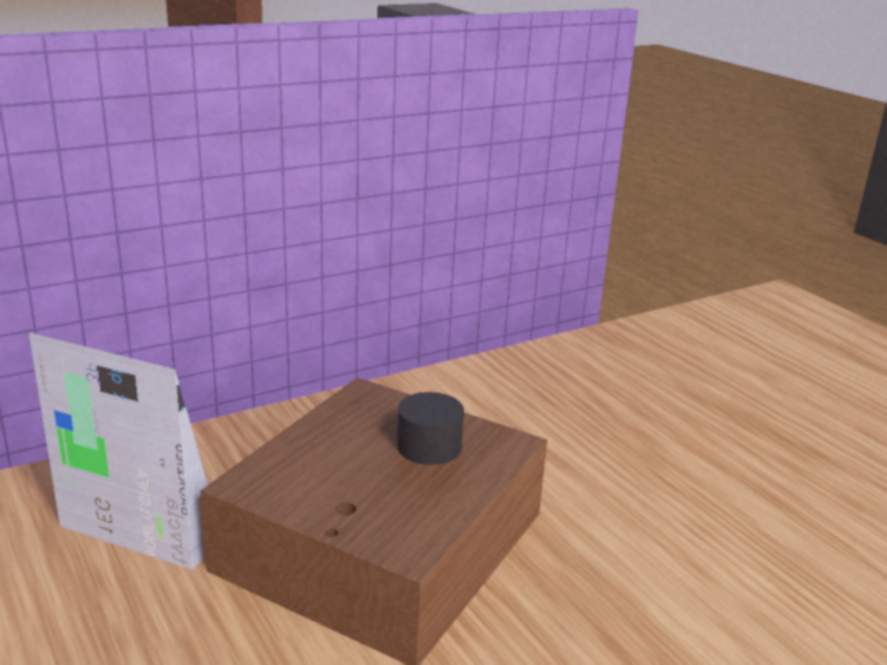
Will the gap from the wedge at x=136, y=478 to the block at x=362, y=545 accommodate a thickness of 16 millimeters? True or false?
False.
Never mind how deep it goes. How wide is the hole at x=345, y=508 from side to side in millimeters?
~13 millimeters.
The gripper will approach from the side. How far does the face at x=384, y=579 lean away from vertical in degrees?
~0°.
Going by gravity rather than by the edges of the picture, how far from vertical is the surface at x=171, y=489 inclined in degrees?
~0°.
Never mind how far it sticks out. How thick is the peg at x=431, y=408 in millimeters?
~44 millimeters.
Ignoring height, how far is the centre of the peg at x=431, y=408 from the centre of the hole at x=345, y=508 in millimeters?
~87 millimeters.
